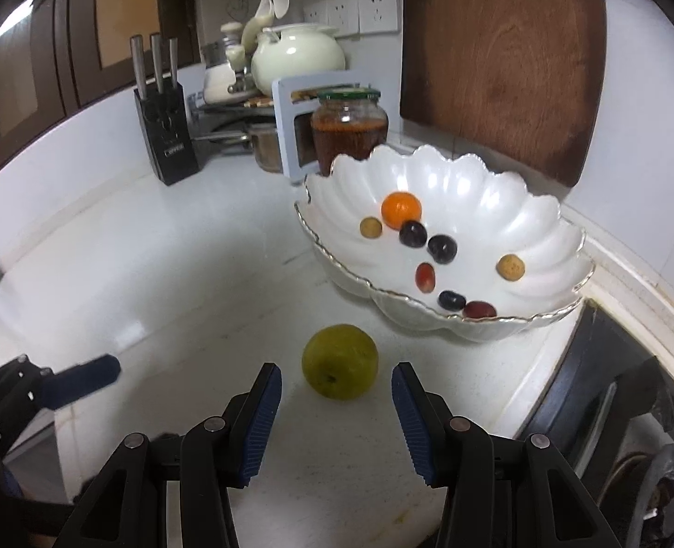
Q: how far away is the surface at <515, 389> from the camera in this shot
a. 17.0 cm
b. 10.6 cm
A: a. 17.0 cm
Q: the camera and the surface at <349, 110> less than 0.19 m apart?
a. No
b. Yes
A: a. No
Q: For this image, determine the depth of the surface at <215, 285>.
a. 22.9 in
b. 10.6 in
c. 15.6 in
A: b. 10.6 in
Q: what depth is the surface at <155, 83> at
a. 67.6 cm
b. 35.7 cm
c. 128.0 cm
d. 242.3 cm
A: b. 35.7 cm
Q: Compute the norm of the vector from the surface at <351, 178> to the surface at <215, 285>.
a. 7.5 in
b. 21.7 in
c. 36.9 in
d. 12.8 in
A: a. 7.5 in
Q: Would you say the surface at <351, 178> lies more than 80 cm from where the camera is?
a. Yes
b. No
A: b. No
